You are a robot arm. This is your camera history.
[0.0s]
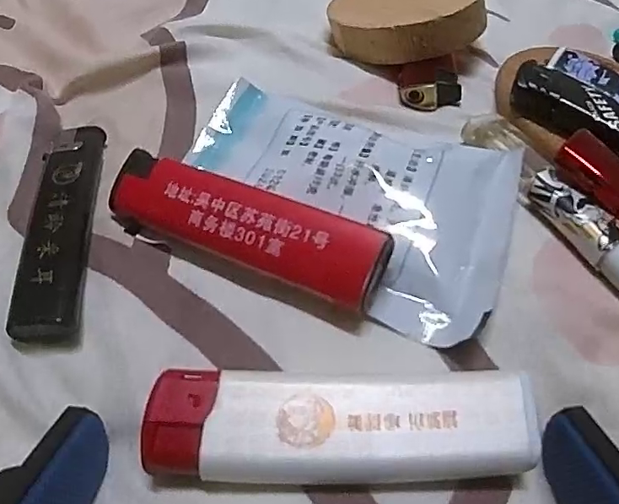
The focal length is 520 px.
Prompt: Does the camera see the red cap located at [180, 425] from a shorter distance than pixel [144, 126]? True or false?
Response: True

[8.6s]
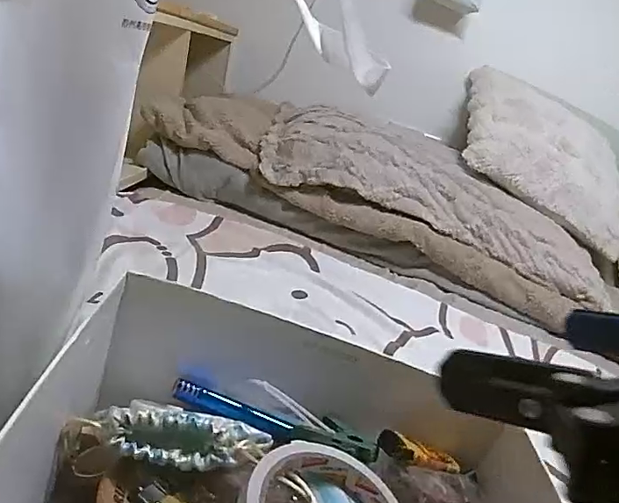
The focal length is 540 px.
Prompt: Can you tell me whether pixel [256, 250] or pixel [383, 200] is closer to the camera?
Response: Pixel [256, 250], by the look of it.

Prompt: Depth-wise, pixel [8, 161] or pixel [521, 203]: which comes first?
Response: Pixel [8, 161].

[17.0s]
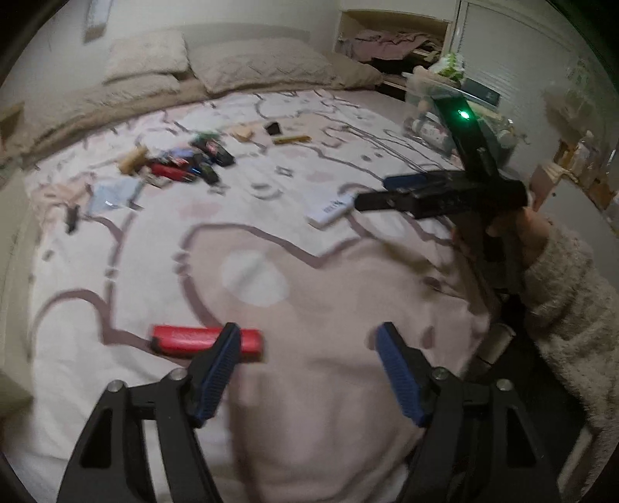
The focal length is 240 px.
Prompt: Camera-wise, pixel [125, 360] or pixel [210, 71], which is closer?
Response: pixel [125, 360]

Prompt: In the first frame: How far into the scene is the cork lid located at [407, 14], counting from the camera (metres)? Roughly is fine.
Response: Approximately 0.18 meters.

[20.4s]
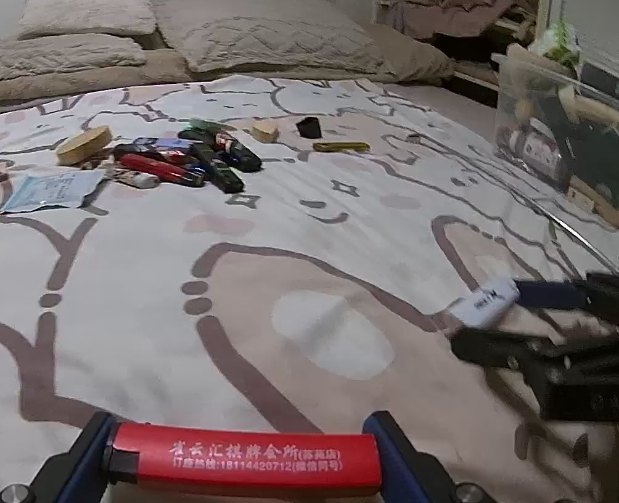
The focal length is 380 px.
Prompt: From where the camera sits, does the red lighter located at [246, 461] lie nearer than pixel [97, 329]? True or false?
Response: True

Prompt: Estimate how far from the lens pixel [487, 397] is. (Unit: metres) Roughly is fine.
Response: Looks like 0.15 meters.

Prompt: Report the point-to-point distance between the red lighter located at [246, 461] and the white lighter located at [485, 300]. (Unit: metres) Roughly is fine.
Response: I'd say 0.17 meters.

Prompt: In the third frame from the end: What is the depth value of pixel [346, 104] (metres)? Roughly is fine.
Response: The depth is 1.27 meters.

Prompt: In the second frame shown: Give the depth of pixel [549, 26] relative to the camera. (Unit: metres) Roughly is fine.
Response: 1.15 meters from the camera.

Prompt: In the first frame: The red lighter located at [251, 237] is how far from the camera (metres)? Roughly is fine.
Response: 0.12 meters or so.

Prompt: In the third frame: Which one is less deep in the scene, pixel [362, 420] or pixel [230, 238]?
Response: The nearer one is pixel [362, 420].

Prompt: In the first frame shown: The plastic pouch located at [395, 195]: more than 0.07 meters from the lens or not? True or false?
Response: True

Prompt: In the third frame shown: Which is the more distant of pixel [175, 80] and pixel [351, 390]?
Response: pixel [175, 80]

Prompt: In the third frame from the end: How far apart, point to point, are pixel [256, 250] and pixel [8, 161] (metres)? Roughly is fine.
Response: The distance is about 0.54 meters.

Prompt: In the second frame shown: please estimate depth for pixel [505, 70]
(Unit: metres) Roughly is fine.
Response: The camera is 1.20 meters from pixel [505, 70].

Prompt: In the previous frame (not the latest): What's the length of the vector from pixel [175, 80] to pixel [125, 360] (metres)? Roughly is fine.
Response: It comes to 1.00 meters.

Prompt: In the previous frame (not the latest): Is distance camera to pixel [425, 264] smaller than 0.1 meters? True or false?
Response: False

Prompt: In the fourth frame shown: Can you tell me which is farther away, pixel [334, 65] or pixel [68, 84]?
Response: Pixel [334, 65], by depth.

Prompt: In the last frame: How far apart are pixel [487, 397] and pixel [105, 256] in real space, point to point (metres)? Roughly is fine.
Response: They're about 0.22 meters apart.

